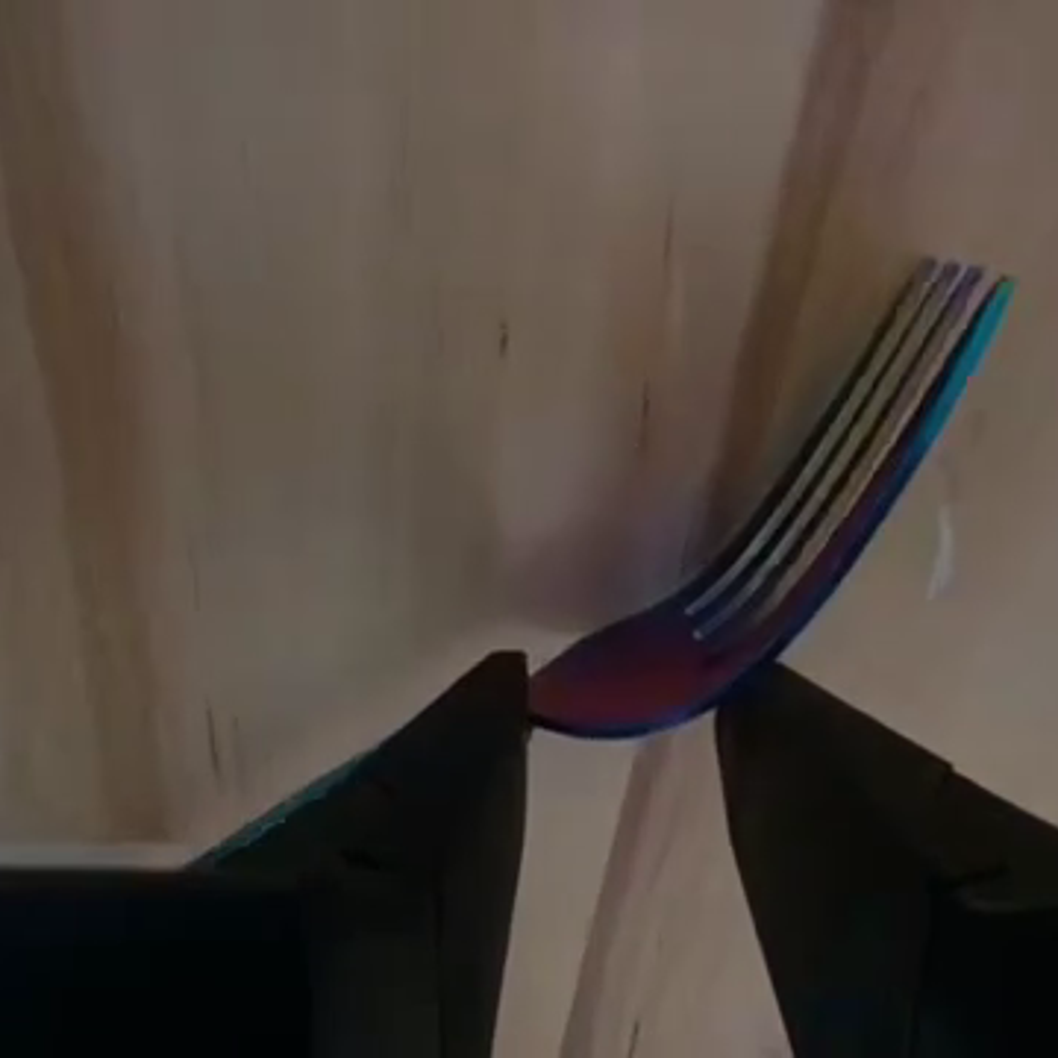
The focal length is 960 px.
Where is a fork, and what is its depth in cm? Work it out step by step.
Position in the image: (645, 674)
Endpoints: (589, 737), (1010, 286)
Size in the image = sqrt((1010 - 589)^2 + (737 - 286)^2) = 617 px
Actual size: about 6.5 cm
Depth = focal length * actual size / size in the image = 960 * 6.5 / 617 = 10.1 cm
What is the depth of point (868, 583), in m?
0.120
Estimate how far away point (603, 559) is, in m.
0.113
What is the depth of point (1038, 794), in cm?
14.3
